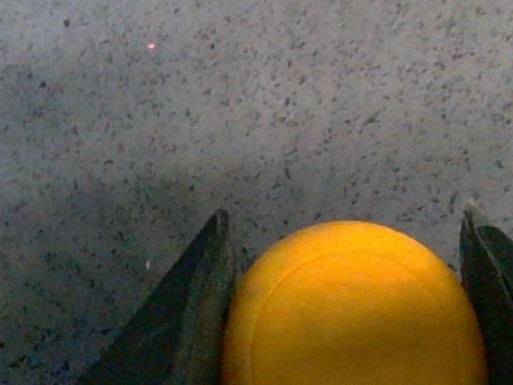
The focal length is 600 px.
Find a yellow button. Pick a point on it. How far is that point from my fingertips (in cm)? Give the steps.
Where the fingertips would meet: pixel (341, 229), depth ≈ 10.2 cm
Yellow button: pixel (354, 349), depth ≈ 8.0 cm
Ahead = object depth − fingertip depth = 8.0 − 10.2 = -2.2 cm
Right of the fingertips ≈ 0.0 cm
Down from the fingertips ≈ 1.2 cm
Total distance = √(ahead² + right² + down²) = √((-2.2)² + 0.0² + 1.2²) = 2.5 cm
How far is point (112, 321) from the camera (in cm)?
16.7
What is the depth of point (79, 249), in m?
0.179
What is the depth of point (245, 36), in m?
0.224
